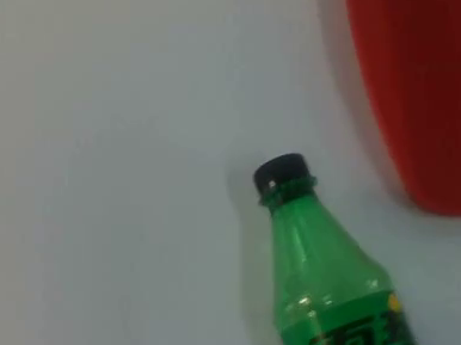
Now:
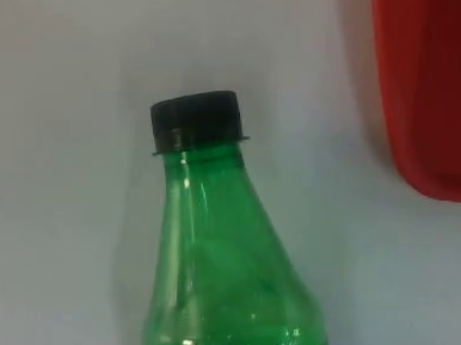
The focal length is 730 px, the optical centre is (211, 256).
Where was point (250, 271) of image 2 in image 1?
[335, 250]
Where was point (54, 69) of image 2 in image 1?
[182, 173]
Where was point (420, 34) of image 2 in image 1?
[405, 119]
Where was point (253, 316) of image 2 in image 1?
[344, 272]
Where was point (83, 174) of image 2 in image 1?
[209, 232]
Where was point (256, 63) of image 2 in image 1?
[305, 154]
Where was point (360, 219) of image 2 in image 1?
[397, 240]
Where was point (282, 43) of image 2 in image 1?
[319, 141]
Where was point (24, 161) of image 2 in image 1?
[172, 229]
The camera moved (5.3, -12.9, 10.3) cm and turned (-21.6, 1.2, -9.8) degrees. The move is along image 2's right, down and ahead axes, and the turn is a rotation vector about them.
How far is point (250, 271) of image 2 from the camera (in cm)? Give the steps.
In image 1: (335, 250)
Lens distortion: small
Without the rotation = (335, 250) rotated by (21.6, -1.2, 9.8) degrees = (352, -16)
Disparity in y = -16 − 271 = -287 px
Pixels from centre = -16 − 256 = -272 px
Depth = (focal length × move down − pixels from centre × move ahead) / disparity = (730 × (-12.9) − (-272) × 10.3) / (-287) = (-9417 − (-2801.6)) / (-287) = -6615.4 / (-287) = 23.1 cm
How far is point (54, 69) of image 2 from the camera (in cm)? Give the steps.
In image 1: (182, 173)
Lens distortion: small
Without the rotation = (182, 173) rotated by (21.6, -1.2, 9.8) degrees = (204, -138)
Disparity in y = -138 − 69 = -207 px
Pixels from centre = -138 − 256 = -394 px
Depth = (focal length × move down − pixels from centre × move ahead) / disparity = (730 × (-12.9) − (-394) × 10.3) / (-207) = (-9417 − (-4058.2)) / (-207) = -5358.8 / (-207) = 25.9 cm
